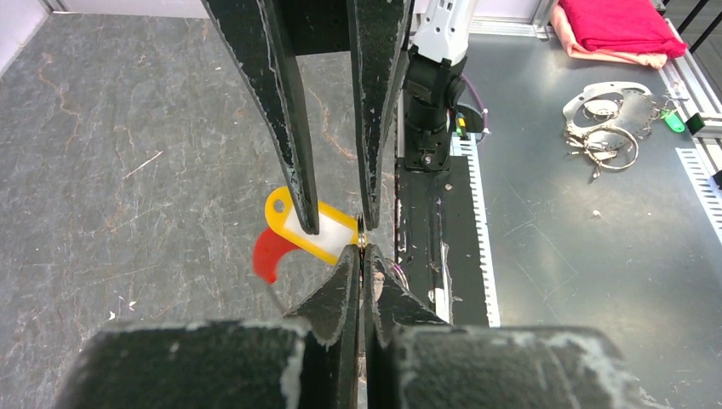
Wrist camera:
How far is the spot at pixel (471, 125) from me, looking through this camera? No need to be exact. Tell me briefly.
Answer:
62 cm.
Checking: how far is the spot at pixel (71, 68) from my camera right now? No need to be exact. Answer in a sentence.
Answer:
The camera is 66 cm from the spot at pixel (71, 68).
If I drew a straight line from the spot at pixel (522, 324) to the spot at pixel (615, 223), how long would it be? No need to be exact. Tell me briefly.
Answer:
Best guess: 22 cm.
